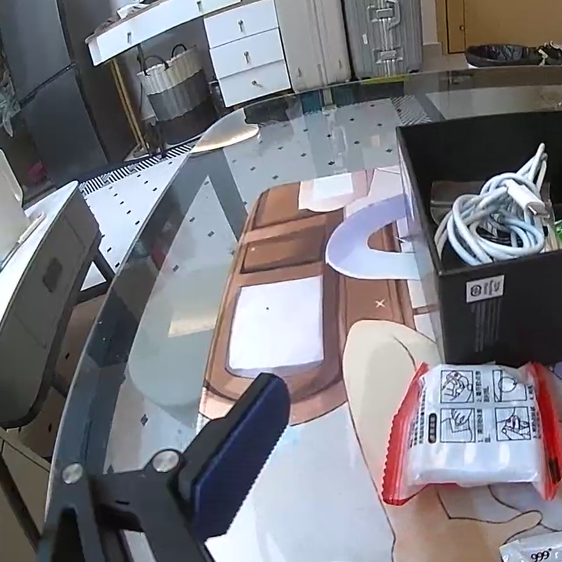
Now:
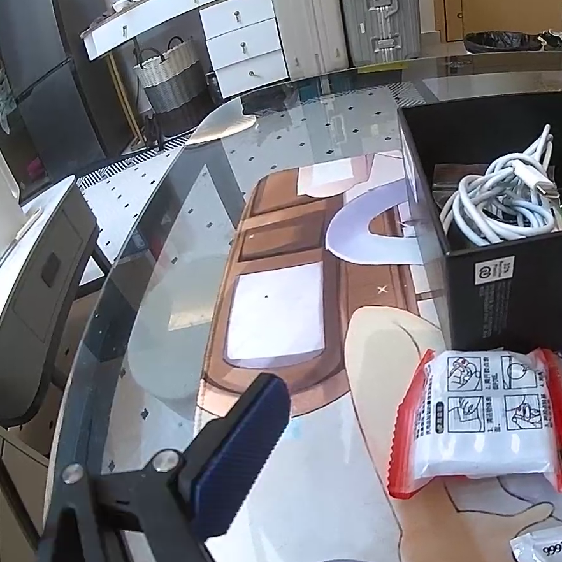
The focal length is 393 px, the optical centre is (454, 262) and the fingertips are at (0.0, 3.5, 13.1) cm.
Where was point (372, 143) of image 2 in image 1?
[373, 154]
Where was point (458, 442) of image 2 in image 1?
[450, 451]
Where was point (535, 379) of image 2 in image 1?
[525, 392]
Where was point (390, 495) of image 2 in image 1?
[385, 501]
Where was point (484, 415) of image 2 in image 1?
[475, 427]
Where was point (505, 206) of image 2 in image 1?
[500, 224]
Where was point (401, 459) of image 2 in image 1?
[396, 467]
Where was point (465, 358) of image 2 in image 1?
[458, 371]
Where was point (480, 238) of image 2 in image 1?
[472, 258]
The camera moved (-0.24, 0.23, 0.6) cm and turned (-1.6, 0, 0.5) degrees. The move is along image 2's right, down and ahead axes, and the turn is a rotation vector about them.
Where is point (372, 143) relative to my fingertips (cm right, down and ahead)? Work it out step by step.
Match in image 1: (373, 154)
Lens distortion: small
With the camera's turn undone = (373, 154) rotated by (1.6, 0, -0.5) degrees = (371, 143)
Parallax in x = 371 - 372 = -1 px, too small to triangulate
Depth by eye ~ 32.7 cm
Right of the camera ~ -7.2 cm
Down from the camera ~ -10.4 cm
From the fingertips = (right, down, depth) - fingertips = (-7.2, -10.4, 32.7) - (0.0, 3.5, 13.1) = (-7.2, -13.9, 19.6) cm
Between the fingers? no
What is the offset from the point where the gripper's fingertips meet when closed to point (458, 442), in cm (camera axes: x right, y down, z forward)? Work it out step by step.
Match in image 1: (450, 451)
Lens distortion: too large to triangulate
Depth by eye ~ 12.2 cm
Right of the camera ~ 0.1 cm
Down from the camera ~ 6.1 cm
From the fingertips = (right, down, depth) - fingertips = (0.1, 6.1, 12.2) - (0.0, 3.5, 13.1) = (0.1, 2.6, -0.9) cm
Between the fingers? no
